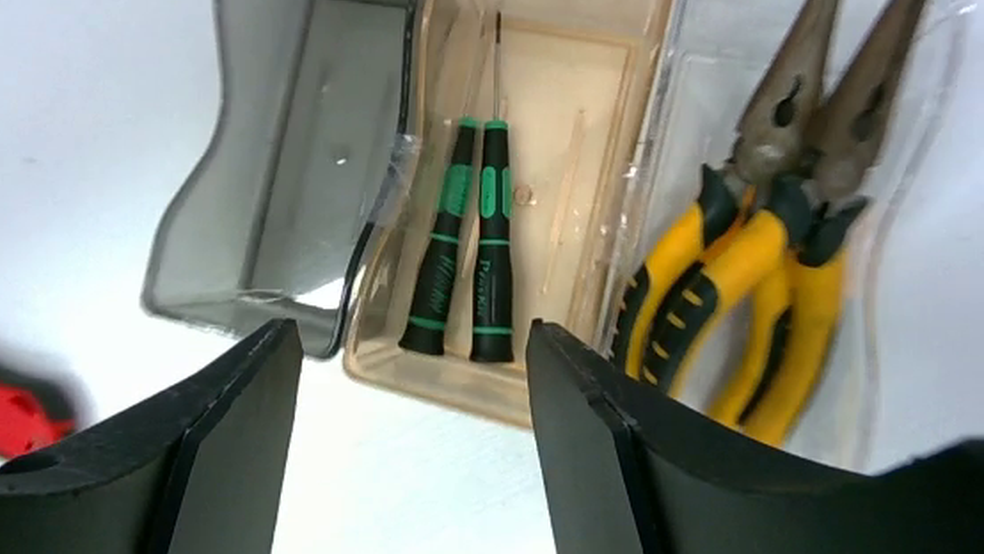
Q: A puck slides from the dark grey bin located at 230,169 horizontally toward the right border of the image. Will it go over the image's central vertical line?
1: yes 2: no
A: 1
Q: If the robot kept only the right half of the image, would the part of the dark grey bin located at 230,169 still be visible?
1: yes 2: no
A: 2
